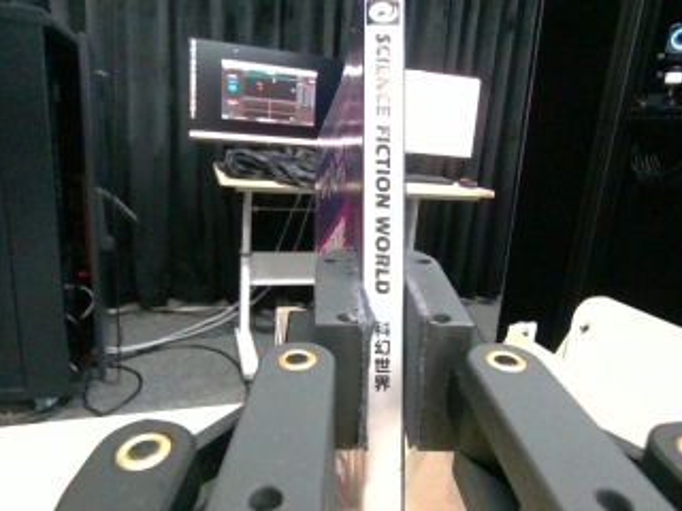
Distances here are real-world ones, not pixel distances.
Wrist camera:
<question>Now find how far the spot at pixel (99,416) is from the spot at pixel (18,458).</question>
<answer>4 ft.</answer>
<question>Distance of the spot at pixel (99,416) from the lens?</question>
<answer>5 ft.</answer>
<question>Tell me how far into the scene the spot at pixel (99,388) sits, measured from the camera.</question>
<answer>5 ft.</answer>
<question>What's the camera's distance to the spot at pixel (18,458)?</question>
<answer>1 ft.</answer>
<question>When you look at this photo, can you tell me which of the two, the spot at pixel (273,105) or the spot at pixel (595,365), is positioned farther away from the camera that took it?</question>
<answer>The spot at pixel (273,105).</answer>
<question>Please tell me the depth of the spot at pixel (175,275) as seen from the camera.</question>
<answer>7 ft.</answer>
